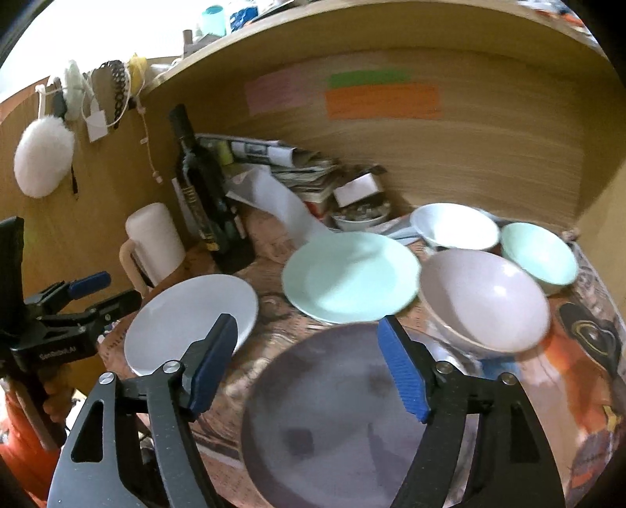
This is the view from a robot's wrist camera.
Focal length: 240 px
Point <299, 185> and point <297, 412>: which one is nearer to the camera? Point <297, 412> sits closer.
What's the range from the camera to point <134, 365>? 21.1 cm from the camera.
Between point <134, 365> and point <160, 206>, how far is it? It's about 24.4 cm.
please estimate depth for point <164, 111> Roughly 33.5 cm from the viewpoint.
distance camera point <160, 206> Its depth is about 33.2 cm.
